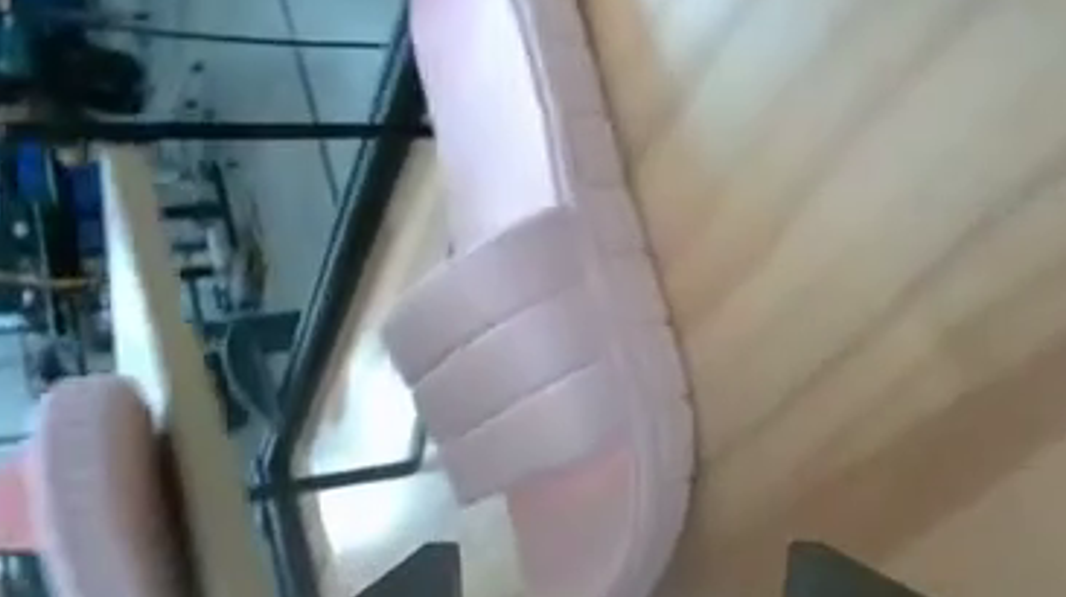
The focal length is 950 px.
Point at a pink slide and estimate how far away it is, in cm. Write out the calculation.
Location: (531, 342)
Edge pixels: (400, 305), (640, 235)
Size in the image = √((640 − 400)² + (305 − 235)²) = 250 px
Physical size ≈ 7.9 cm
Distance from the camera = focal length × physical size / size in the image = 950 × 7.9 / 250 = 30.0 cm
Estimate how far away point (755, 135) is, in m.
0.25
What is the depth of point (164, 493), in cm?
25.0
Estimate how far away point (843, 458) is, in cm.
23.6
